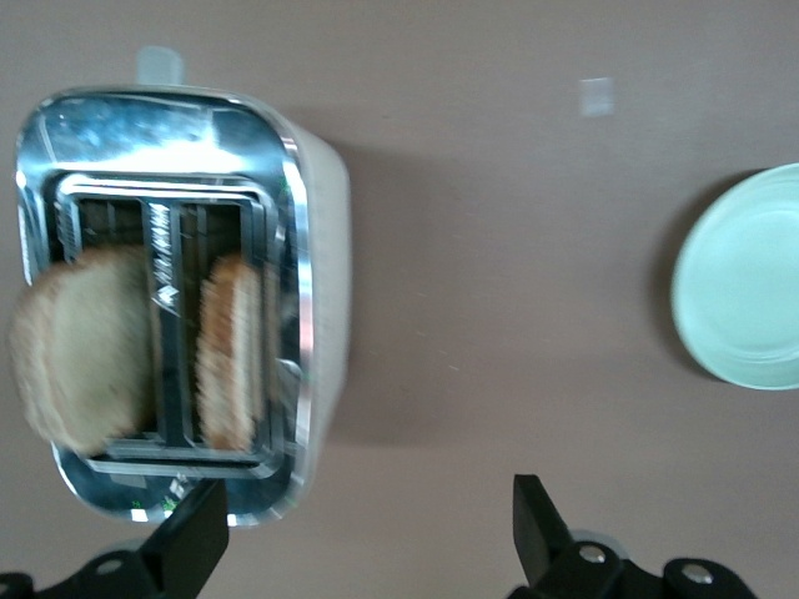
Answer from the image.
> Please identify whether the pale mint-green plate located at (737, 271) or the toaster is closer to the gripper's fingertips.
the toaster
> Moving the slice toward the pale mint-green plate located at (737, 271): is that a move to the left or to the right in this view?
right
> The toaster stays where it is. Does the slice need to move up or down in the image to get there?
up
